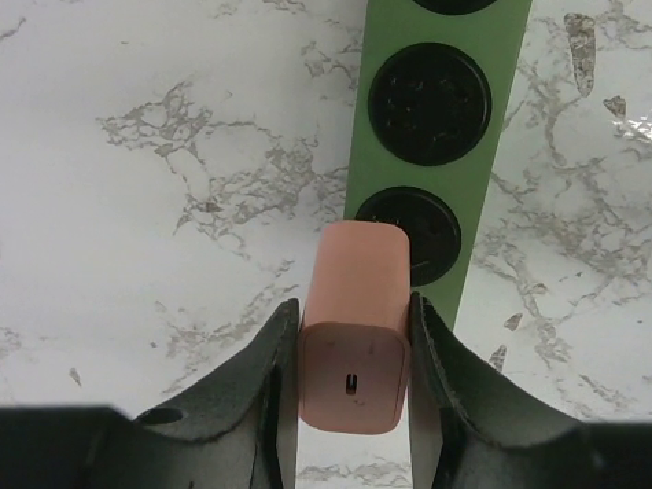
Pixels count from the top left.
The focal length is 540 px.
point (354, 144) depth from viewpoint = 0.173m
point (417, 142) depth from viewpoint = 0.165m
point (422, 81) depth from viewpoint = 0.157m
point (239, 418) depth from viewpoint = 0.071m
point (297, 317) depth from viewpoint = 0.129m
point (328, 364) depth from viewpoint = 0.128m
